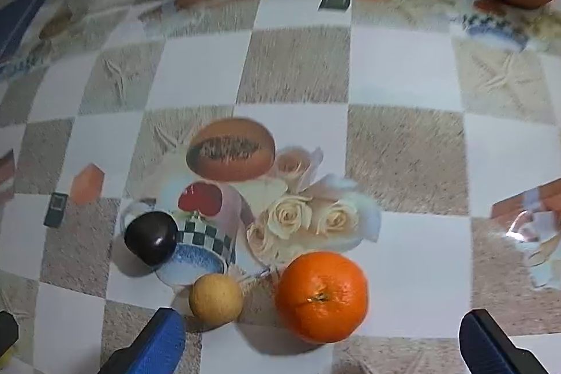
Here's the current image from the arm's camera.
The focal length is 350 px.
Keeping the small tan fruit at pixel (x=217, y=300) visible while masking the orange fruit at pixel (x=322, y=292), from which side of the image should a card slide in: left or right? Answer: right
Which horizontal direction in the image must a gripper holding the orange fruit at pixel (x=322, y=292) go to deliver it to the small tan fruit at pixel (x=217, y=300), left or right? Answer: left
